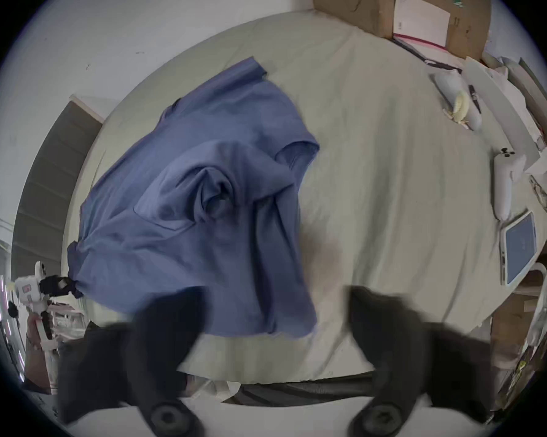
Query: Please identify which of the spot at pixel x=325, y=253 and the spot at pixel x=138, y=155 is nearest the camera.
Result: The spot at pixel x=325, y=253 is in front.
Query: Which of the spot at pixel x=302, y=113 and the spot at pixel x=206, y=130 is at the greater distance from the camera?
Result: Looks like the spot at pixel x=206, y=130.
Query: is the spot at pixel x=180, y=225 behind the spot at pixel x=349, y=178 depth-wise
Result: Yes.
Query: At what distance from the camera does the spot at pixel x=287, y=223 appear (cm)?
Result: Maybe 15.7 centimetres.
